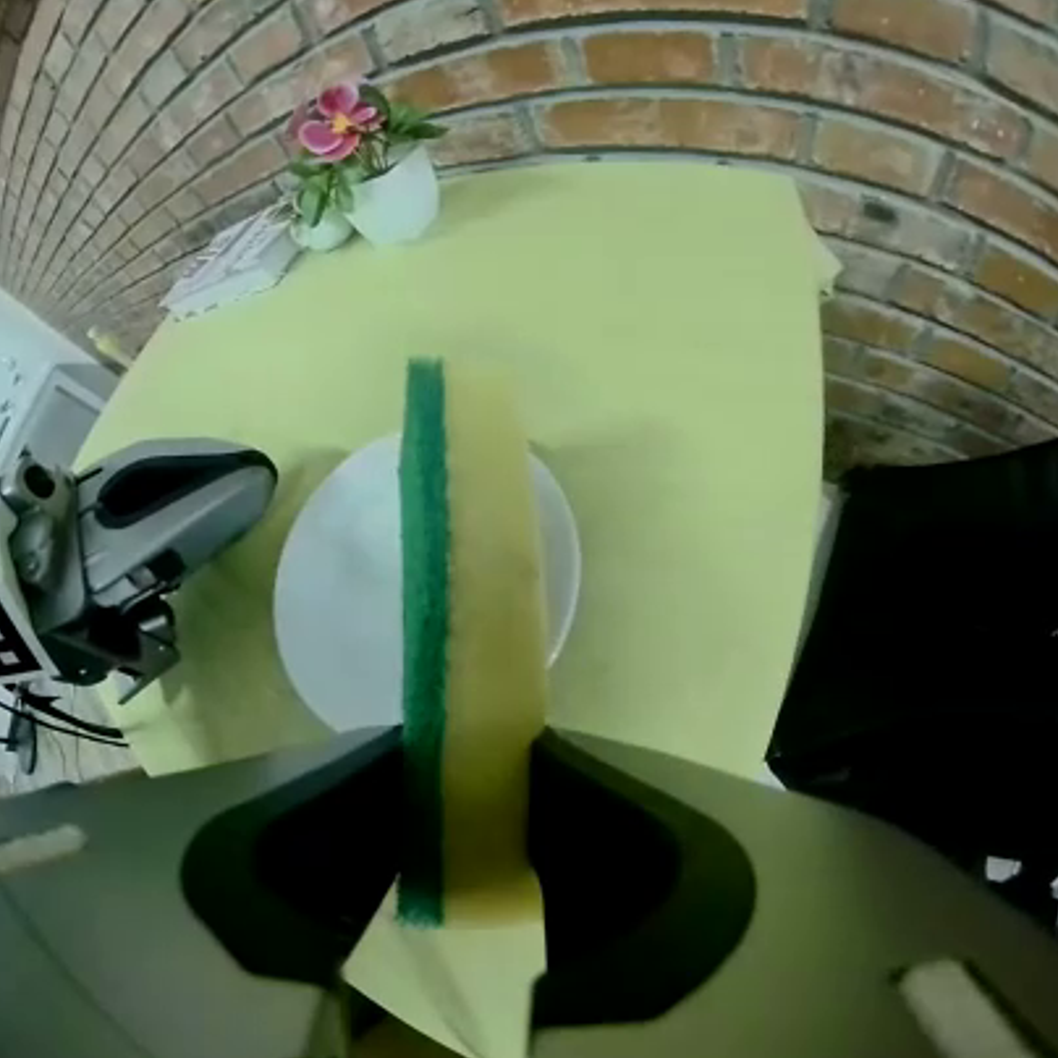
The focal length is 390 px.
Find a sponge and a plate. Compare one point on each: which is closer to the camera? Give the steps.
Sponge: at (472, 601), depth ≈ 9.7 cm
Plate: at (339, 569), depth ≈ 19.6 cm
Compare the depths: 9.7 < 19.6
Closer to the camera: sponge
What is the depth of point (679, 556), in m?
0.151
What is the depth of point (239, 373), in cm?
32.0
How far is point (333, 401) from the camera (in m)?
0.253
